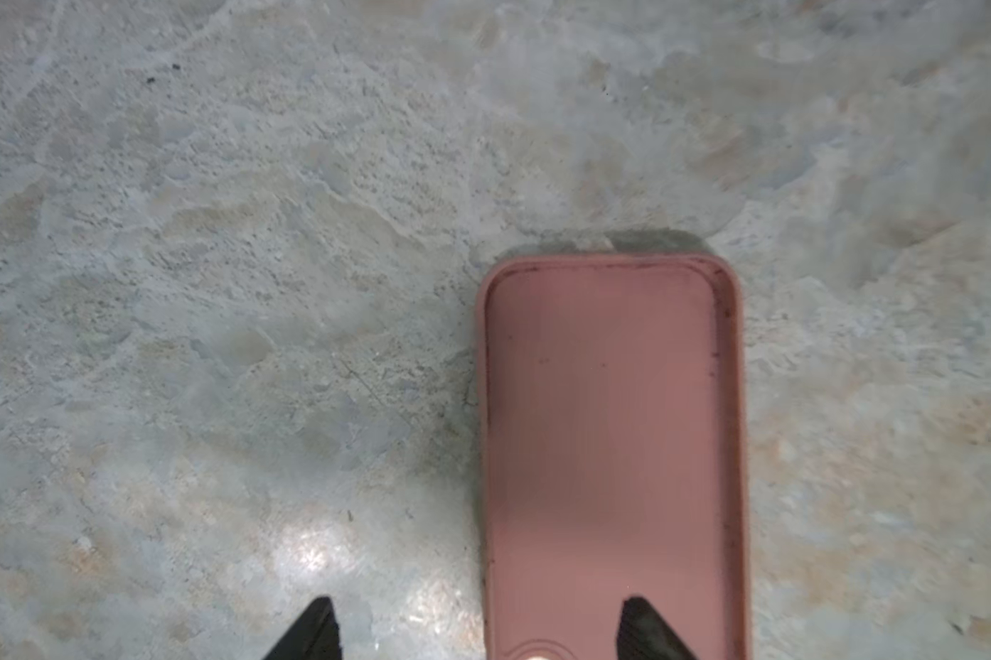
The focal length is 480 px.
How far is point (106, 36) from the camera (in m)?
0.142
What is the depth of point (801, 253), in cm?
14.2
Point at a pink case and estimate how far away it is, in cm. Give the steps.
Position in the image: (608, 425)
Endpoints: (481, 510), (746, 503)
Apparent size = √((746 − 481)² + (510 − 503)²) = 265 px
Actual size ≈ 7.6 cm
Depth = focal length × actual size ÷ apparent size = 480 × 7.6 ÷ 265 = 13.8 cm
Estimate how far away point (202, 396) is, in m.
0.143
